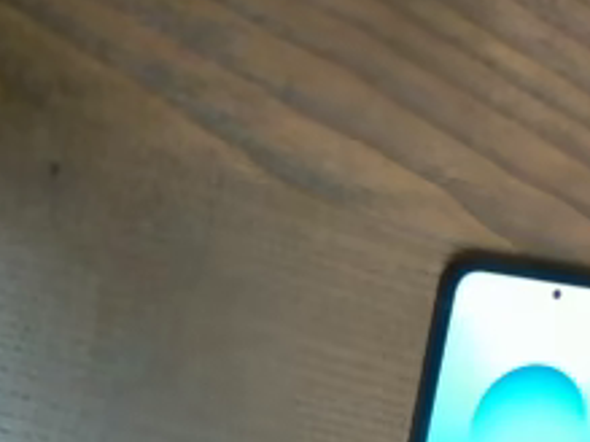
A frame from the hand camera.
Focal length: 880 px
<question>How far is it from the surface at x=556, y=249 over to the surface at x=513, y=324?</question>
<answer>around 31 mm</answer>
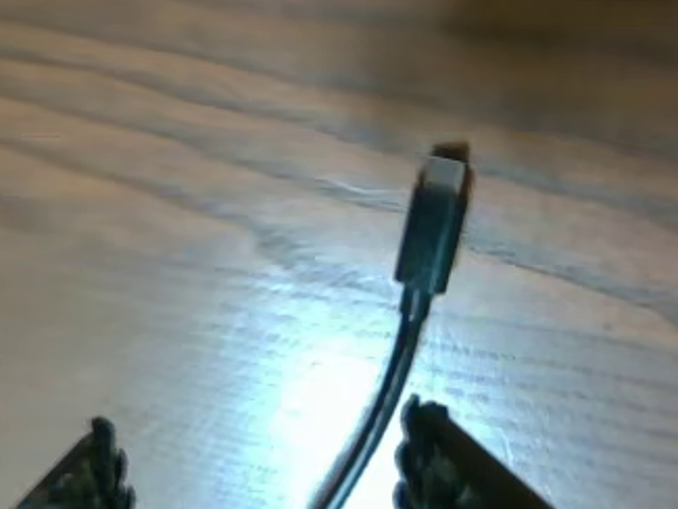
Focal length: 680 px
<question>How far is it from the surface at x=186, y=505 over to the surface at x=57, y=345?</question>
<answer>around 60 mm</answer>
